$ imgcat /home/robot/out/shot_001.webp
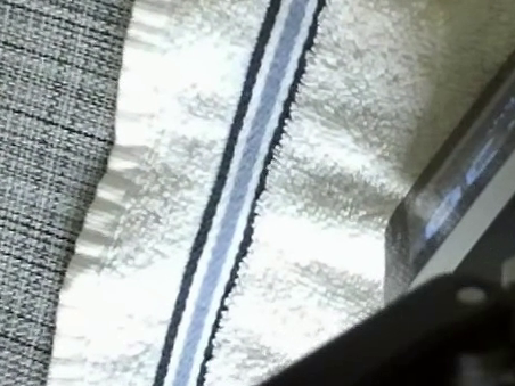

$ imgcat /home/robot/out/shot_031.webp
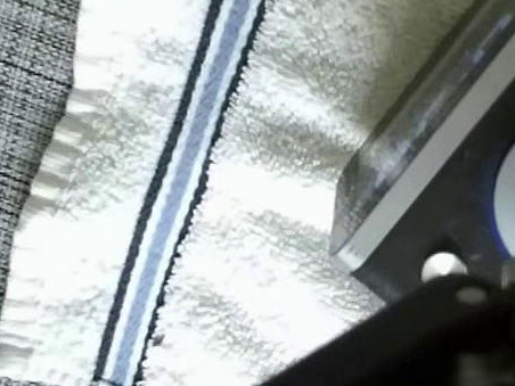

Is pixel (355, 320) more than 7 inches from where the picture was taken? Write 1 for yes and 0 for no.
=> 1
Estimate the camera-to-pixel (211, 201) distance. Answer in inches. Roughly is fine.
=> 11 inches
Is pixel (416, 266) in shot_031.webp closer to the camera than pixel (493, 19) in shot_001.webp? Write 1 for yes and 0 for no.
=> 1
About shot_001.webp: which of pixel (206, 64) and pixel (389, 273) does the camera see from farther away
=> Pixel (206, 64)
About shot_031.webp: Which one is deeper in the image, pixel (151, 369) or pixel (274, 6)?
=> Pixel (151, 369)
